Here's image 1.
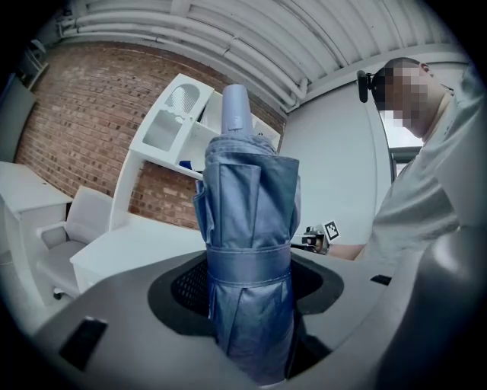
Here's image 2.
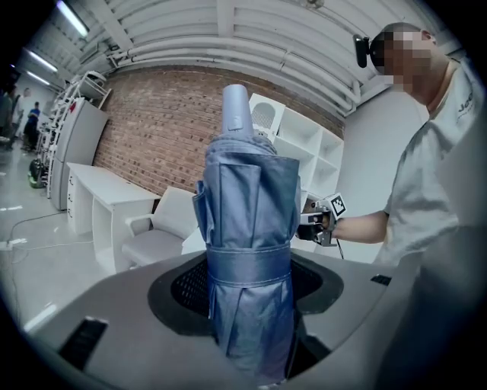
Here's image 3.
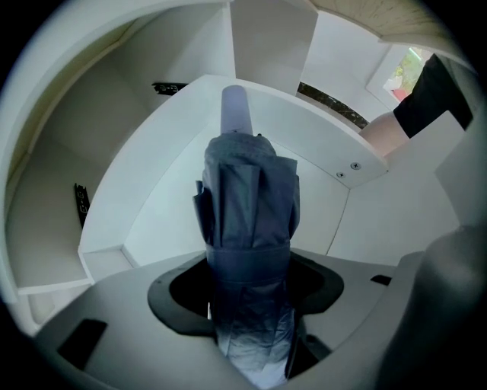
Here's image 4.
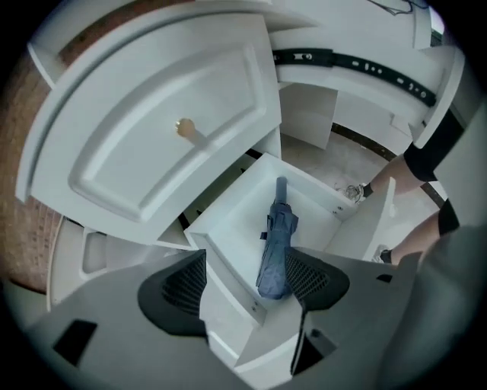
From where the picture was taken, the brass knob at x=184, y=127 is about eleven centimetres away.
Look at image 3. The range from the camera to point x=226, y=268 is seven centimetres.
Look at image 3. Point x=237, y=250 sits seven centimetres from the camera.
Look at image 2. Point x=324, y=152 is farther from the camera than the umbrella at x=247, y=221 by one hundred four centimetres.
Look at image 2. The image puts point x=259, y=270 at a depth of seven centimetres.
